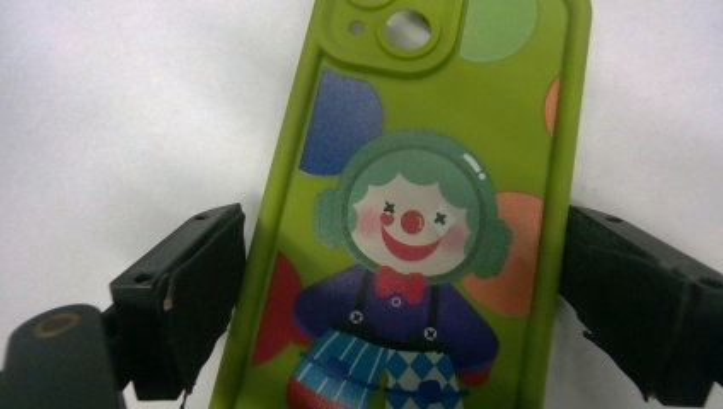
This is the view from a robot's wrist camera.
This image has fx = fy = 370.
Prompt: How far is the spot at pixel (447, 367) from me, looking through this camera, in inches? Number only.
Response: 3.4

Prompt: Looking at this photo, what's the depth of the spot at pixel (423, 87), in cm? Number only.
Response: 9.9

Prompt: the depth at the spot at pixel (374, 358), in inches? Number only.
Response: 3.5

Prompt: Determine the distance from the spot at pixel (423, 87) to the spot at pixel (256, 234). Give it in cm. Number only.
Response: 5.8

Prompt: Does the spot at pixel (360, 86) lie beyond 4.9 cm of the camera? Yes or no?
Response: Yes

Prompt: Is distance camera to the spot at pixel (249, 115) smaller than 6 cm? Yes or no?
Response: No

